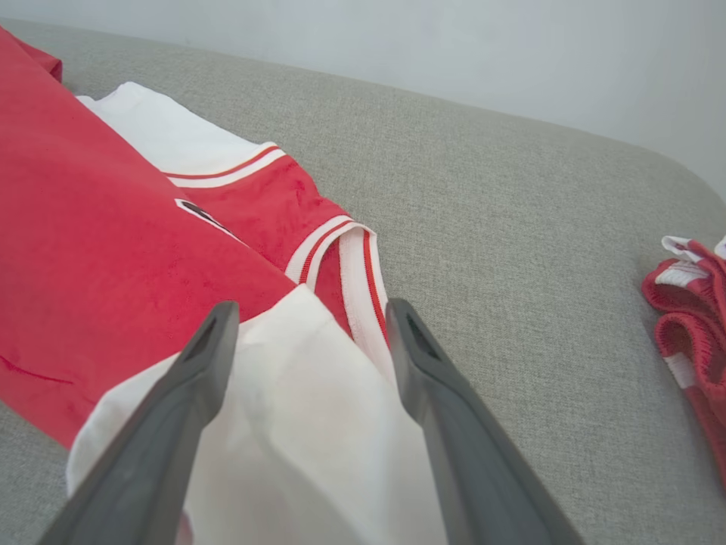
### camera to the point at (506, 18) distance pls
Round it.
43cm

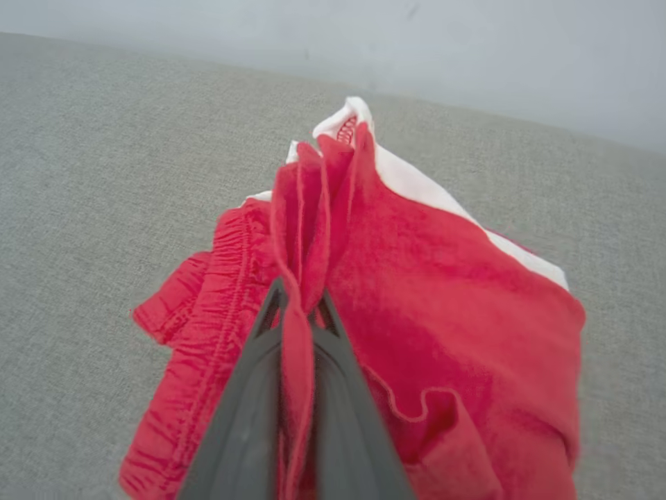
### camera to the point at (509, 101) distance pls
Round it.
39cm

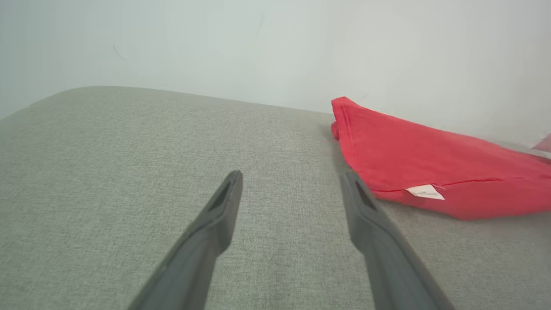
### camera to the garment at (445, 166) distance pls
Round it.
26cm

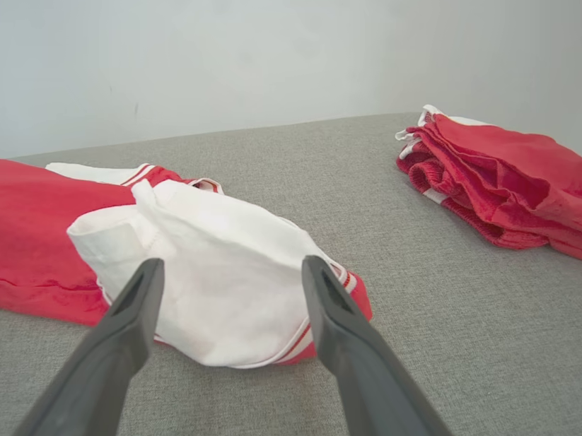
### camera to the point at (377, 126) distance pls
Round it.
46cm

